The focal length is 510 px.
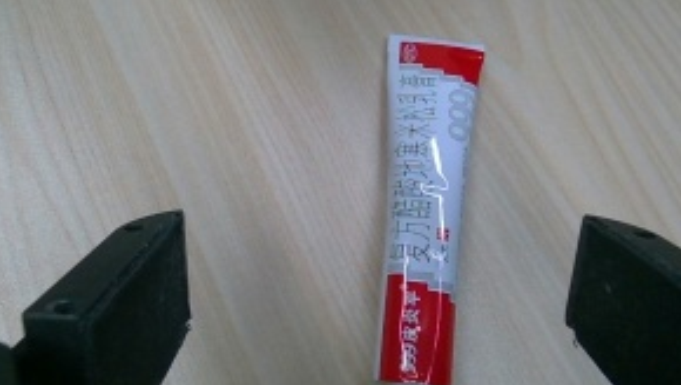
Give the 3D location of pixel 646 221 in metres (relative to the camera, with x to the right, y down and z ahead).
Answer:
(0.110, 0.011, 0.186)

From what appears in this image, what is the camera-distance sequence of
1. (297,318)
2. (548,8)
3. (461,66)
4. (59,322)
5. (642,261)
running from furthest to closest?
(548,8)
(461,66)
(297,318)
(642,261)
(59,322)

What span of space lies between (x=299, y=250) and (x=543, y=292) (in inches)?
3.25

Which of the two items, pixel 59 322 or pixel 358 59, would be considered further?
pixel 358 59

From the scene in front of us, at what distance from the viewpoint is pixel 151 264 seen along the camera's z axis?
0.08 m

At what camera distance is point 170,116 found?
164 mm

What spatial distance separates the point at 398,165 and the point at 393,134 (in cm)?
1.2

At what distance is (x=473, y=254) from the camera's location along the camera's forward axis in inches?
6.69

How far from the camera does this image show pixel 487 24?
19.7 cm

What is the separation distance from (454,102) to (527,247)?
5.5 centimetres

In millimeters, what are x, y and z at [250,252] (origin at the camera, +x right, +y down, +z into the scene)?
(-28, 18, 156)

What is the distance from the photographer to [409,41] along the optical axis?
17.9 centimetres

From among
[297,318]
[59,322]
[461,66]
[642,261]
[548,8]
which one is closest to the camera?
[59,322]

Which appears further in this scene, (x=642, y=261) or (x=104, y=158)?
(x=104, y=158)

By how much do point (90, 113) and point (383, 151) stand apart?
0.10m

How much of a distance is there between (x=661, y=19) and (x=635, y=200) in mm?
82

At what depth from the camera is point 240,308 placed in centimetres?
15.1

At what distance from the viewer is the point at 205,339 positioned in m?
0.15

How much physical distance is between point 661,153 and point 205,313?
0.17 meters

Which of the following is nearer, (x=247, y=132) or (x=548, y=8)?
(x=247, y=132)

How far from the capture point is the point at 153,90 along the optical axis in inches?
6.52

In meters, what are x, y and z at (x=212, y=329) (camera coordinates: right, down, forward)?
(-0.038, 0.040, 0.148)

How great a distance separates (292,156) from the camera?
168 millimetres
